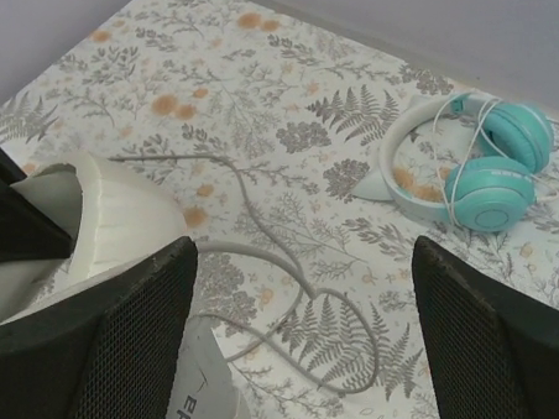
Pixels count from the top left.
How far does pixel 497,66 lie from the point of view of this shot?
A. 1317 mm
B. 611 mm
C. 284 mm
B.
Please tell me the depth of pixel 203,293 as seen from the camera.
A. 284 mm
B. 553 mm
C. 1078 mm
D. 146 mm
B.
What's the z-distance of pixel 200,187 from the camera?
A. 329 mm
B. 628 mm
C. 172 mm
B.
What's the range from the camera to pixel 496,132?
A. 287 mm
B. 506 mm
B.
Pixel 11,277: more than 140 mm from the lens or not?
A. Yes
B. No
A.
